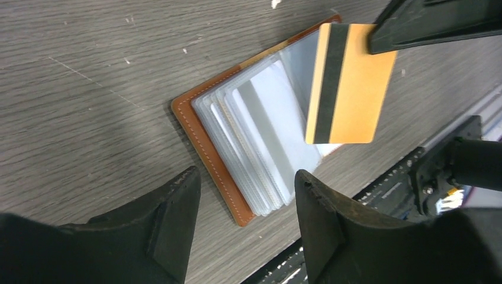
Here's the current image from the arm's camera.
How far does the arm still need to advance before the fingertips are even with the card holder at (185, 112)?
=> 3.2 cm.
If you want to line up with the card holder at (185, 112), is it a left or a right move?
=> Left.
